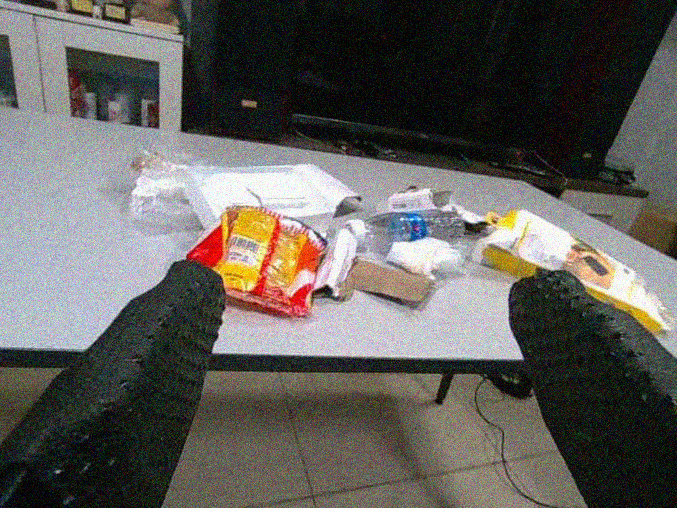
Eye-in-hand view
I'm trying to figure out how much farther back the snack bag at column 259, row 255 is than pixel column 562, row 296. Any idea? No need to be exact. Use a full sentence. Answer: The additional distance from the camera to the snack bag at column 259, row 255, beyond pixel column 562, row 296, is 29 cm.
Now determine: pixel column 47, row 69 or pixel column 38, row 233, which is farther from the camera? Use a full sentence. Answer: From the camera's viewpoint, the farther of pixel column 47, row 69 and pixel column 38, row 233 is pixel column 47, row 69.
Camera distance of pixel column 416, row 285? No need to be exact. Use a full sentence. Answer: Pixel column 416, row 285 appears at a camera distance of 41 cm.
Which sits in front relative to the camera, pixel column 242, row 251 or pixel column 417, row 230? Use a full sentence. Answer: Comparing how far pixel column 242, row 251 and pixel column 417, row 230 are from the camera, the nearer is pixel column 242, row 251.
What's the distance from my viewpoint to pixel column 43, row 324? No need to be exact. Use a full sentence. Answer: Pixel column 43, row 324 lies at roughly 30 cm from the camera.
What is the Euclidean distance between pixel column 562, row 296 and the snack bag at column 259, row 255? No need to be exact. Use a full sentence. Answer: A string stretched from pixel column 562, row 296 to the snack bag at column 259, row 255 would measure 31 cm.
